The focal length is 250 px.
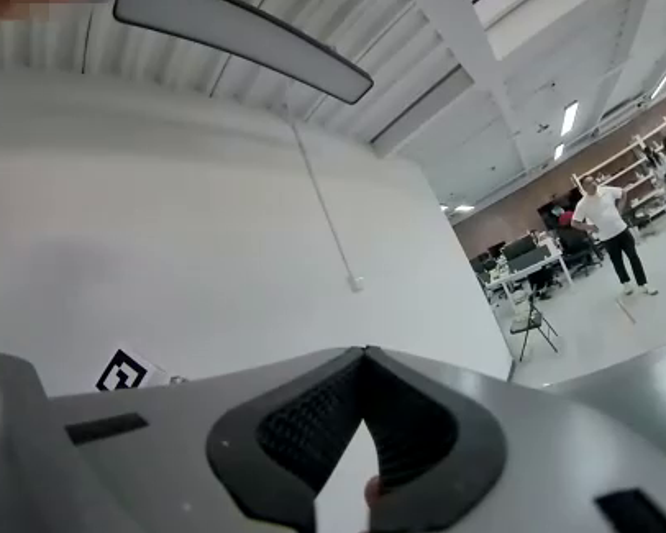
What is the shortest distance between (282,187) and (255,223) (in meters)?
0.312

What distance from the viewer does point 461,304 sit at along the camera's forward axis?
2.141 m

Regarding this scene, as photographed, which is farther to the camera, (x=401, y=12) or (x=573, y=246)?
(x=573, y=246)

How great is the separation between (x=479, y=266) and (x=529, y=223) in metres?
1.695

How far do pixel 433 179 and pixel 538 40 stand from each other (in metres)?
2.804

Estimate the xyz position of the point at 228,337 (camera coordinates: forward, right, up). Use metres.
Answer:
(0.897, -0.381, -0.262)

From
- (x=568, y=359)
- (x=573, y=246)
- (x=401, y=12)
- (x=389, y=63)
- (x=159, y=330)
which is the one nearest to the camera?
(x=159, y=330)

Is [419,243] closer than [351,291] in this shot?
No

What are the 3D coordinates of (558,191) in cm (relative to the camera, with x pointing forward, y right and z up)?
(396.3, 497.7, 152.3)

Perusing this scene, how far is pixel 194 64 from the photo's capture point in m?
0.997

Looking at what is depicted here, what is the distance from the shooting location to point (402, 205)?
214.4 cm

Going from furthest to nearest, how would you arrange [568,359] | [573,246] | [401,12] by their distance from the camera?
[573,246] > [568,359] > [401,12]

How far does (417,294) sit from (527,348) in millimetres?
2321

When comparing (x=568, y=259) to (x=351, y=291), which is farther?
(x=568, y=259)

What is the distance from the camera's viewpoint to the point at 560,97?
2108 millimetres

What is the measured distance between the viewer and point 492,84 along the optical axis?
1.463 m

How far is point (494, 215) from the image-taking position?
197.54 inches

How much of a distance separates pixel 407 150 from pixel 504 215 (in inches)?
151.99

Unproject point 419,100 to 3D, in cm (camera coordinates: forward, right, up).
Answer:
(179.5, 73.7, 146.2)

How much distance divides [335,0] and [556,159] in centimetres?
585.0

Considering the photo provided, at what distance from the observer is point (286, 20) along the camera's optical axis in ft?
2.993

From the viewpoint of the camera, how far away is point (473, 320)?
216.8 cm

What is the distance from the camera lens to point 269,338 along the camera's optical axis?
991mm
